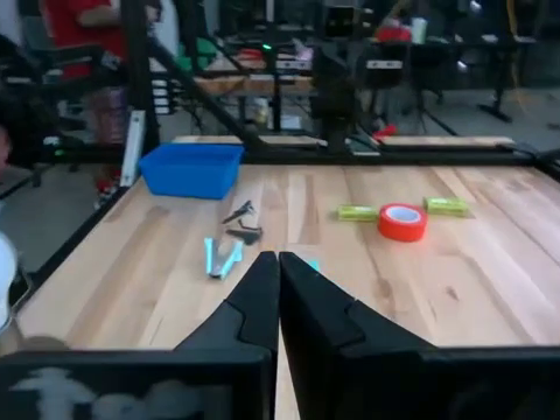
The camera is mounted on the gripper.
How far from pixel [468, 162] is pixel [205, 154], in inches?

19.1 in

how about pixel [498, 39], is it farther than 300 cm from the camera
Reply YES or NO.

YES

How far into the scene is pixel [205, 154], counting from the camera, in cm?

67.2 cm

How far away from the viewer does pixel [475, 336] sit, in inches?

14.0 in

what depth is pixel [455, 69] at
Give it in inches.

140.7 in

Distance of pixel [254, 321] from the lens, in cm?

6.6 cm

